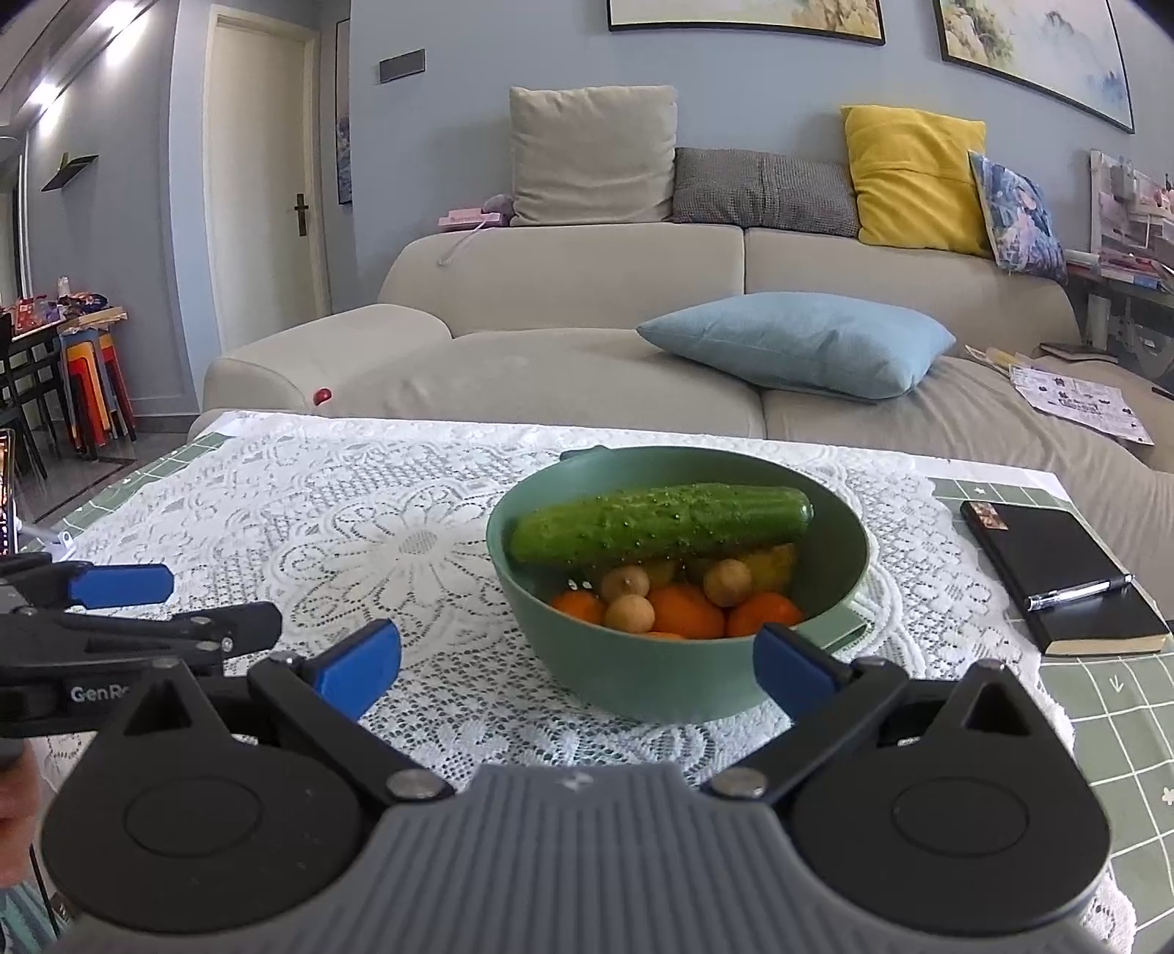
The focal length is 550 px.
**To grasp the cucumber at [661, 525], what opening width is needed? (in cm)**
3.7 cm

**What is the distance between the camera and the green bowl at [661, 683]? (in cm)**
20.9 cm

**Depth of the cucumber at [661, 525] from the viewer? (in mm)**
271 mm

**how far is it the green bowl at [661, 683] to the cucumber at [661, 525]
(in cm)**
8.7 cm

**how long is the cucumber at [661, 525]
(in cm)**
15.7 cm

